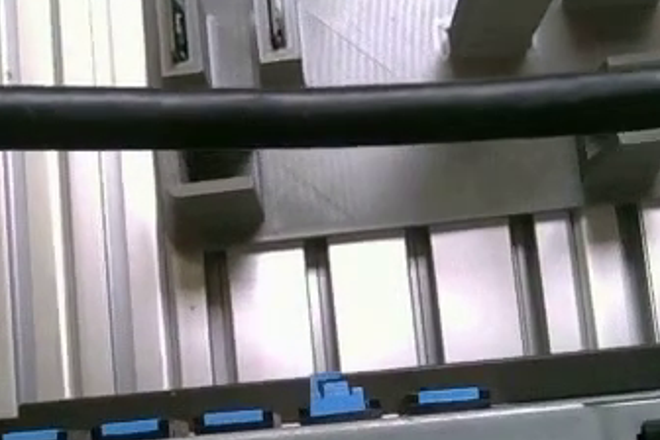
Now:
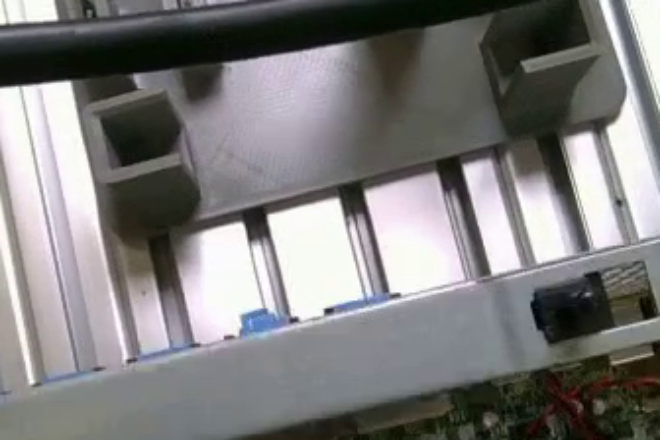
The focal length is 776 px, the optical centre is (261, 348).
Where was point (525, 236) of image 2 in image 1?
[589, 307]
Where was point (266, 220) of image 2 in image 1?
[326, 251]
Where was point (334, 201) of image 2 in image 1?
[399, 241]
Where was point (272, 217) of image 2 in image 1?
[333, 248]
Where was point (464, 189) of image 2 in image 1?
[533, 248]
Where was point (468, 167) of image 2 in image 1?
[540, 226]
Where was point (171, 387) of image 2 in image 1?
out of view
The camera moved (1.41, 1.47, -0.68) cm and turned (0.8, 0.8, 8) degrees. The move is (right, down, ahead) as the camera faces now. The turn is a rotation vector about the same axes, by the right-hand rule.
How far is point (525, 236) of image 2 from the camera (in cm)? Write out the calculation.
In image 1: (589, 307)
Lens distortion: small
Corrected for the turn = (589, 307) rotated by (-0.8, -0.8, -8) degrees = (568, 274)
Shift in x = 568 − 525 = 43 px
Pixels from centre = 568 − 261 = 307 px
Depth = (focal length × move right − pixels from centre × move ahead) ÷ shift = (776 × 1.41 − 307 × (-0.68)) ÷ 43 = (1094.16 − (-208.76)) ÷ 43 = 1302.92 ÷ 43 = 30.3 cm
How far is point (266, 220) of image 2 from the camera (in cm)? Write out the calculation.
In image 1: (326, 251)
Lens distortion: small
Corrected for the turn = (326, 251) rotated by (-0.8, -0.8, -8) degrees = (302, 255)
Shift in x = 302 − 266 = 36 px
Pixels from centre = 302 − 261 = 41 px
Depth = (focal length × move right − pixels from centre × move ahead) ÷ shift = (776 × 1.41 − 41 × (-0.68)) ÷ 36 = (1094.16 − (-27.88)) ÷ 36 = 1122.04 ÷ 36 = 31.2 cm
